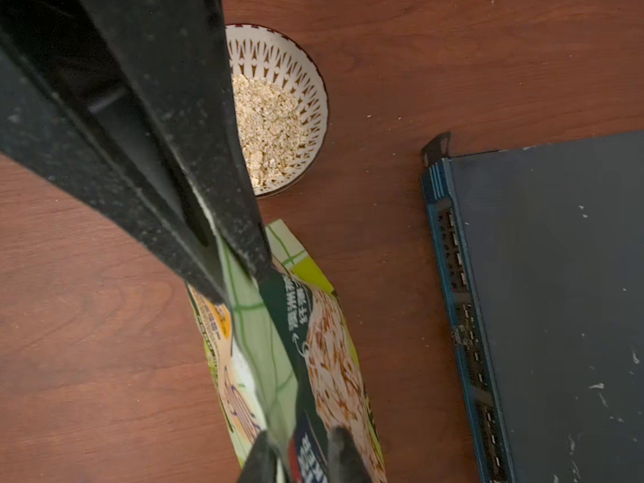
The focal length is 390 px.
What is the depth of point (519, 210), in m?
0.282
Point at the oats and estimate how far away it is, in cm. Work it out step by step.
Location: (266, 128)
Opposite edges: (260, 79), (285, 182)
Apparent size = √((285 − 260)² + (182 − 79)²) = 106 px
True size ≈ 7.8 cm
Depth = focal length × true size / apparent size = 390 × 7.8 / 106 = 28.7 cm
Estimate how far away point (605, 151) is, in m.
0.297
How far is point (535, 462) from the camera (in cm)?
25.7
